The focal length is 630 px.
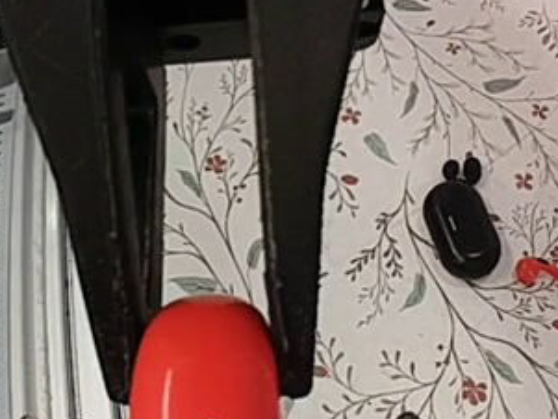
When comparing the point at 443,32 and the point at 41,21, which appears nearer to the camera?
the point at 41,21

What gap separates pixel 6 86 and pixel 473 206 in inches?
15.89

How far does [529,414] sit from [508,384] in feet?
0.07

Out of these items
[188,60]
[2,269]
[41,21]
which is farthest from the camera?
[2,269]

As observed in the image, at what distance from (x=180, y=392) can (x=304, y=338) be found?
0.02 m

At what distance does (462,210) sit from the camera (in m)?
0.38

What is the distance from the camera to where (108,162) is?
0.09 m

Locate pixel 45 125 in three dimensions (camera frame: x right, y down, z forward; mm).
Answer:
(-33, -11, 84)

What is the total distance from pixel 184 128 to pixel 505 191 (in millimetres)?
236

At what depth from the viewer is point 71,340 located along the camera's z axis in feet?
1.28

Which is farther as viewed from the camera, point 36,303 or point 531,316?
point 36,303

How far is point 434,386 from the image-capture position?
35.0cm

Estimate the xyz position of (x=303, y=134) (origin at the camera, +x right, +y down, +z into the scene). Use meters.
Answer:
(0.003, -0.010, 0.086)

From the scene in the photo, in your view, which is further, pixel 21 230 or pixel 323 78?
pixel 21 230

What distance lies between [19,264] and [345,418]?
0.25m

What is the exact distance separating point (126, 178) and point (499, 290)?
12.93 inches

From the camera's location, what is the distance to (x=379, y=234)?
404mm

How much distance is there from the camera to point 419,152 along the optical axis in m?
0.43

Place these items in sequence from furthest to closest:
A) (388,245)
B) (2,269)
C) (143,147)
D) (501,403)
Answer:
(2,269), (388,245), (501,403), (143,147)

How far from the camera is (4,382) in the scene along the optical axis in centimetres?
38.1

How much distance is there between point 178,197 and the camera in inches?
17.24

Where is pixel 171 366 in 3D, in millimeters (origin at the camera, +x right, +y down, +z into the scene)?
(-14, 21, 81)

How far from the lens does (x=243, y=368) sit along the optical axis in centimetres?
8.3
